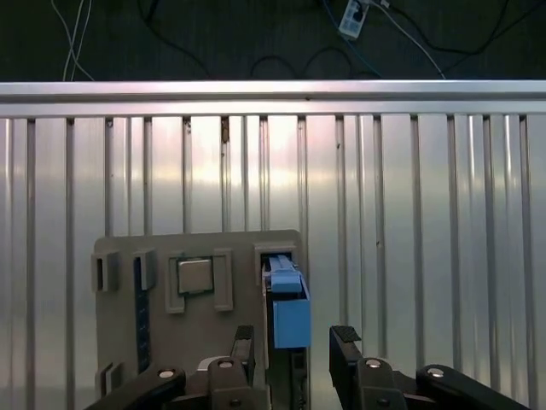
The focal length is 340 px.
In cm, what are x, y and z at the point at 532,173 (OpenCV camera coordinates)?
(28.0, -3.9, 35.9)

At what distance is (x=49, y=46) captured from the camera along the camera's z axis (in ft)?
3.928

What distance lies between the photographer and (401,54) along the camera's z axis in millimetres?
1213

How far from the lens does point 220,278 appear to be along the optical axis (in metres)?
0.330

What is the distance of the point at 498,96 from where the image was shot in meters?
0.361

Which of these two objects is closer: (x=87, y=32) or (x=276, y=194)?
(x=276, y=194)

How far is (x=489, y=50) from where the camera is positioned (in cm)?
122.5

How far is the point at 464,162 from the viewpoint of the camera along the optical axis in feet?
1.171

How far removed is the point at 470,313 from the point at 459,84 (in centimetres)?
24.3

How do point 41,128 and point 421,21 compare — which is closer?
point 41,128

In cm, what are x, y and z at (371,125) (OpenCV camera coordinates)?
(10.5, -9.0, 35.6)

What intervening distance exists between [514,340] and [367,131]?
268 millimetres

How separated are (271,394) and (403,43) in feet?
4.378

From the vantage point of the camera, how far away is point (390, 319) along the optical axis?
349 mm

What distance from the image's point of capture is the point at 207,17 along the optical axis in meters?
1.198

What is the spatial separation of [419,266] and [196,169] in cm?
25.3

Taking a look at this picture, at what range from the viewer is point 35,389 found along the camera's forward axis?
1.104 feet

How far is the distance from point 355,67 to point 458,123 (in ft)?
3.124

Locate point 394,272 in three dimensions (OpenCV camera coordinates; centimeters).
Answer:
(12.8, 6.5, 35.1)

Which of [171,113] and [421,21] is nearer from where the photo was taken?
[171,113]

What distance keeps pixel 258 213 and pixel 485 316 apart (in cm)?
26.3
